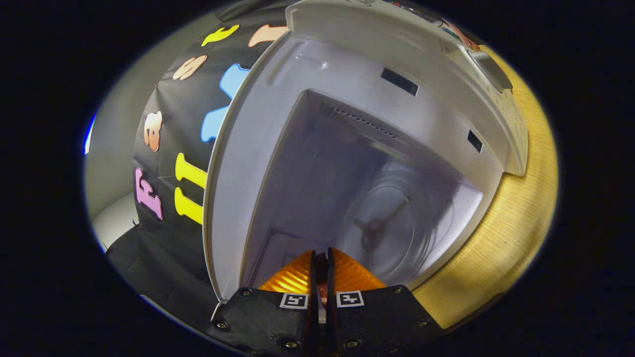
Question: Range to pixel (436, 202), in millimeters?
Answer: 157 millimeters

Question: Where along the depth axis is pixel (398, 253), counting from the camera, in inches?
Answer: 7.2 inches

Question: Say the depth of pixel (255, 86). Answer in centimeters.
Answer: 6.1 centimeters

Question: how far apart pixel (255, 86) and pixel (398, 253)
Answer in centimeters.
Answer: 24.3 centimeters

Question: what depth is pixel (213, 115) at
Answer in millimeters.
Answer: 432 millimeters

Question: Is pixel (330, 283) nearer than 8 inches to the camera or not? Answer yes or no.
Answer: Yes

